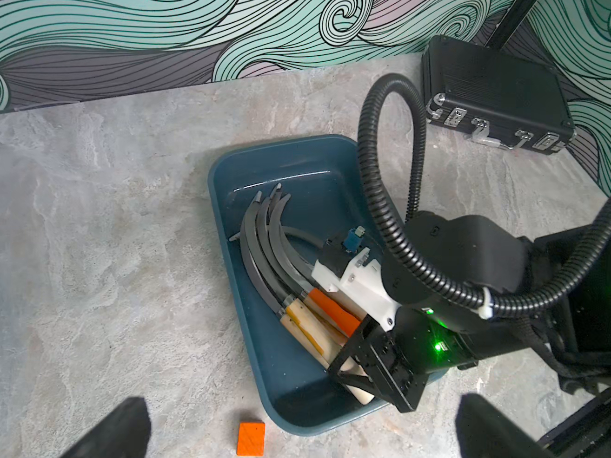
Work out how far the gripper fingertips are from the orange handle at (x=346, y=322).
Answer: Roughly 324 millimeters
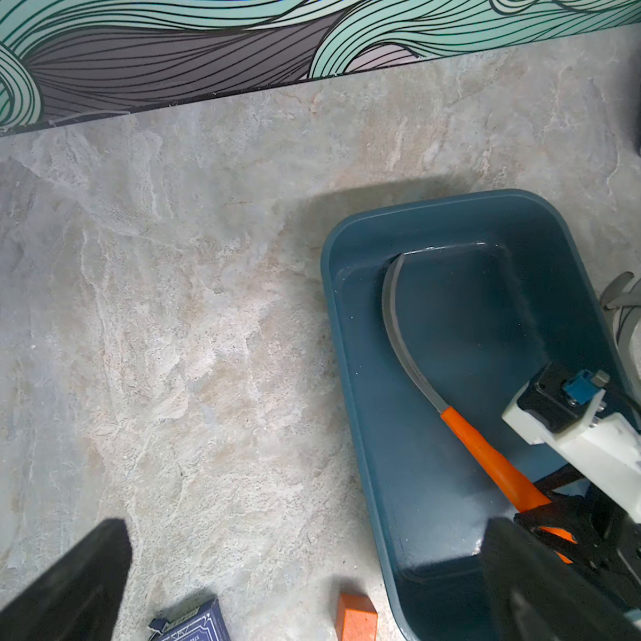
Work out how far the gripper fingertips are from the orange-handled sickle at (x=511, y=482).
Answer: Roughly 285 millimeters
